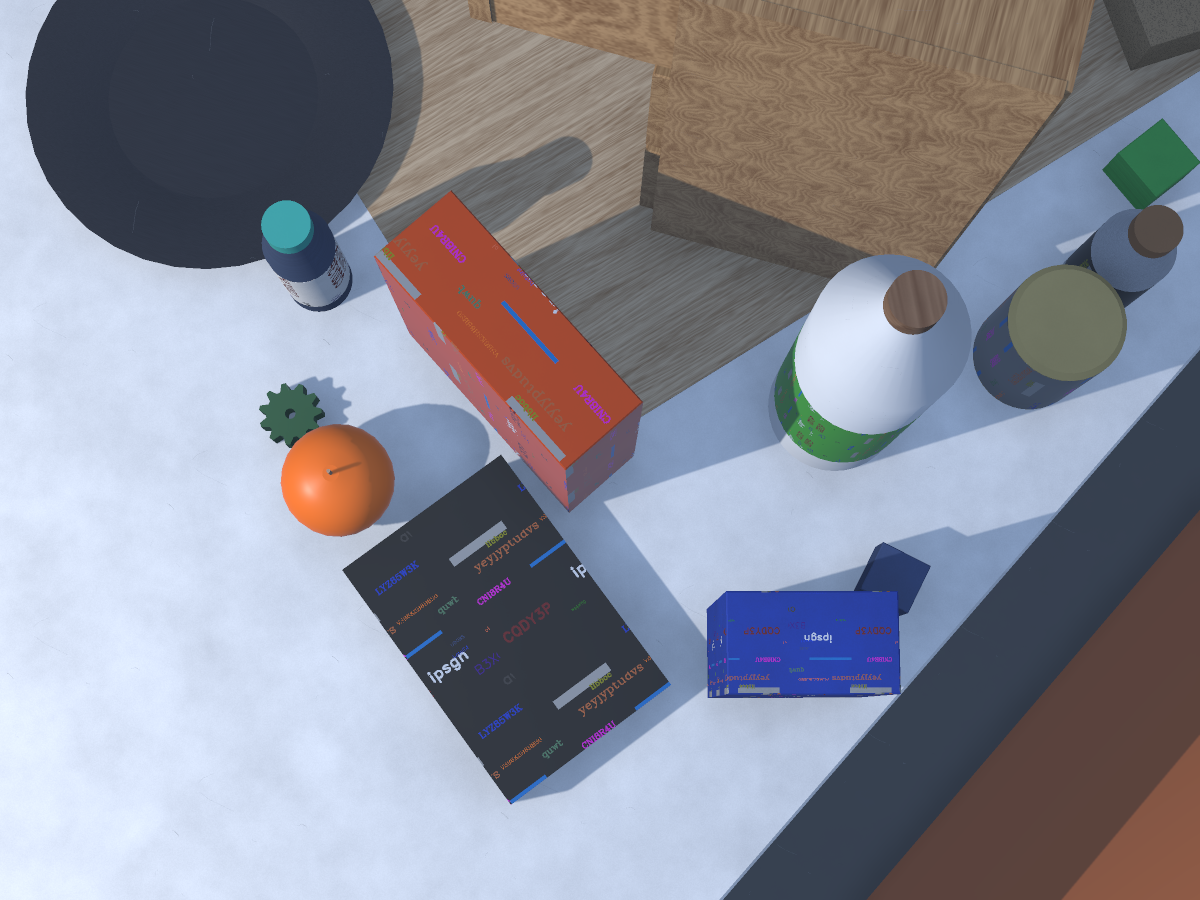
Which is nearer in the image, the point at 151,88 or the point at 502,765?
the point at 502,765

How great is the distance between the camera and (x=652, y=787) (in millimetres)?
1159

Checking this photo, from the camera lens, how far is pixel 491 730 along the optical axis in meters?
1.13

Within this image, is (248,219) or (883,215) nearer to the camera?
(883,215)

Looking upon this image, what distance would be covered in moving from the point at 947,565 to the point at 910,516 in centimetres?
4.1

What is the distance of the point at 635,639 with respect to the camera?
1.14m

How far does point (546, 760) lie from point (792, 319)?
0.34m

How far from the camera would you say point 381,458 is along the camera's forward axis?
113.9 cm

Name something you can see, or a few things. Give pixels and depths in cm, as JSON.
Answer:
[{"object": "plate", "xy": [206, 117], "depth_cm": 122.0}, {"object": "can", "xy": [1050, 337], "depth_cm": 109.3}]

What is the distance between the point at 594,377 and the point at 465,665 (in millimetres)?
249

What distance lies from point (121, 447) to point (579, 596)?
1.070 feet

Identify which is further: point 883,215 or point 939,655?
point 939,655

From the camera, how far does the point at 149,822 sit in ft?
3.78

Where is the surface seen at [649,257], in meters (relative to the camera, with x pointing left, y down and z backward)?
(-0.034, -0.132, -1.211)

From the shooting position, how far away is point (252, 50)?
1.23 meters

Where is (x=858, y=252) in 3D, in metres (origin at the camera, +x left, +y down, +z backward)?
(-0.166, -0.126, -1.134)

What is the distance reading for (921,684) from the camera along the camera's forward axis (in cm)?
209.6

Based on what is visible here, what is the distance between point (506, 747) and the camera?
44.60 inches
